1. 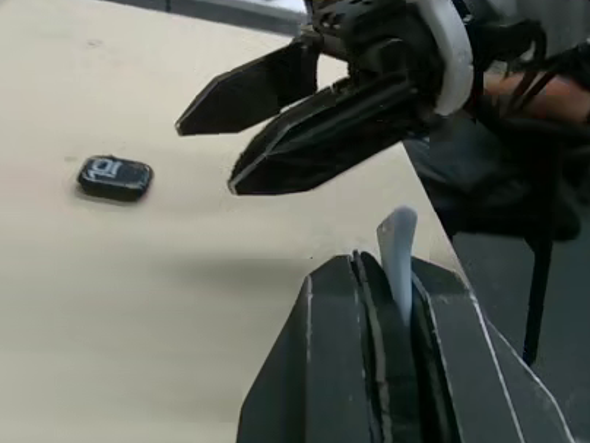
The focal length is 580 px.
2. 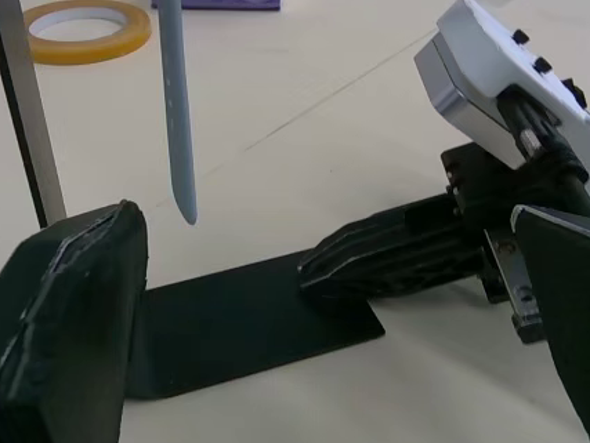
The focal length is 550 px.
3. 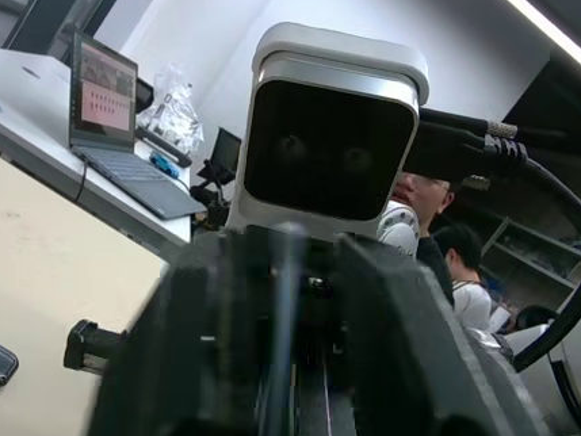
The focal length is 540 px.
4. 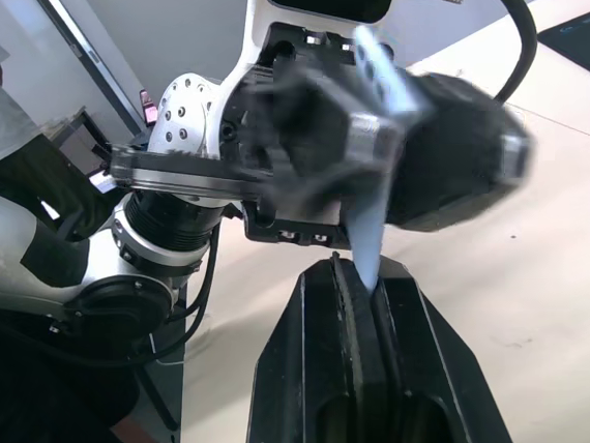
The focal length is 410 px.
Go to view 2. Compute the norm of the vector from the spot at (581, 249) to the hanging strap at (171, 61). Best guess: 10.5 centimeters.
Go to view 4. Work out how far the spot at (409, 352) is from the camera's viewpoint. That's 6.1 centimeters.
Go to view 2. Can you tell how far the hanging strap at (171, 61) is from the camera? Depth: 13.8 centimeters.
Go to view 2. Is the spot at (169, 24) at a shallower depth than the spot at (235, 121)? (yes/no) yes
